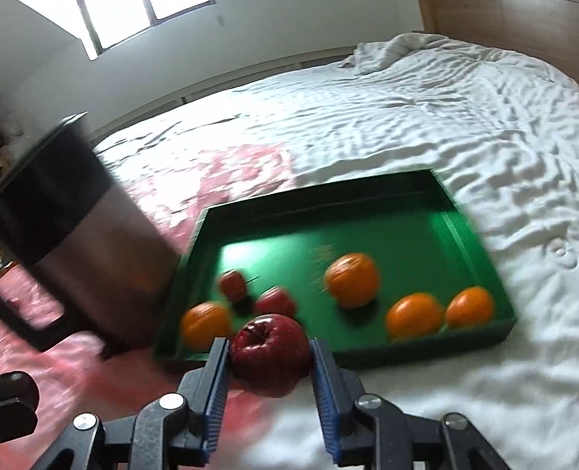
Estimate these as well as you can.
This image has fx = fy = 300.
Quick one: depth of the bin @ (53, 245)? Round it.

0.19 m.

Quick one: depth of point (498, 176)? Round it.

0.32 m.

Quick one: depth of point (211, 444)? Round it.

0.06 m.

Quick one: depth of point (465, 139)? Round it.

0.40 m.

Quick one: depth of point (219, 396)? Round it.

0.08 m.

